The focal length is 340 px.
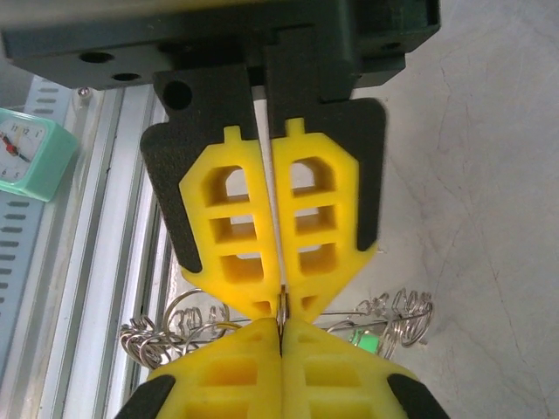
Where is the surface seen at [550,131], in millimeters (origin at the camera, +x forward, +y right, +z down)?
(297, 241, -69)

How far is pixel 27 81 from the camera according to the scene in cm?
31.5

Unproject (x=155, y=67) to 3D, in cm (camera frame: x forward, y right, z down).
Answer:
(8.0, -2.8, -3.3)

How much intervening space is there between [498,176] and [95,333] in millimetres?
346

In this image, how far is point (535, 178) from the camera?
286mm

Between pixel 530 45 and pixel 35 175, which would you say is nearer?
pixel 35 175

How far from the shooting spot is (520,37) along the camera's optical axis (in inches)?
12.77

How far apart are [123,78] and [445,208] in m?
0.265

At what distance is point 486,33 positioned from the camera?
32.6 centimetres

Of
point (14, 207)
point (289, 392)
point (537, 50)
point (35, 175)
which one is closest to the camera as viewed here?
point (289, 392)

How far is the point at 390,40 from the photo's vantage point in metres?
0.091

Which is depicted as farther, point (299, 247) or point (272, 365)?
point (299, 247)

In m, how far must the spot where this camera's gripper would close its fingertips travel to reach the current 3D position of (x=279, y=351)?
0.021

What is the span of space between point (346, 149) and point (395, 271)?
210mm

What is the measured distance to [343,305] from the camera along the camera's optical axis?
259mm

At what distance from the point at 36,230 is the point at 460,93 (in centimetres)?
38.4

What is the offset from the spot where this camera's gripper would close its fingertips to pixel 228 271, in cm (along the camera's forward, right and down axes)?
(0.2, -1.4, -1.8)

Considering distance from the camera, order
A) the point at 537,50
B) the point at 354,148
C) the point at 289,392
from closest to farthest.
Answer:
the point at 289,392 < the point at 354,148 < the point at 537,50

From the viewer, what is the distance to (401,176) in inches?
11.31

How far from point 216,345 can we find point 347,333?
19.0 centimetres

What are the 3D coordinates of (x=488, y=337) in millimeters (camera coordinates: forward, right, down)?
(252, 158, 94)

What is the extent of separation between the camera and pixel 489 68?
0.315 m

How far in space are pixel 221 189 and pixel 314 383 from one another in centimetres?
5.1

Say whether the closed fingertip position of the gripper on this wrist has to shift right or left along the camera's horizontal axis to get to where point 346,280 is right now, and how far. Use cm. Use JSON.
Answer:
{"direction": "right", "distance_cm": 1.9}

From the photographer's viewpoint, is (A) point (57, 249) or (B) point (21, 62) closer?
(B) point (21, 62)

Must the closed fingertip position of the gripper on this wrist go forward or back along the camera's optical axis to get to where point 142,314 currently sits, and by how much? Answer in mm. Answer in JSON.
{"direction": "forward", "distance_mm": 165}

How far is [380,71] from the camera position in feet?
0.362
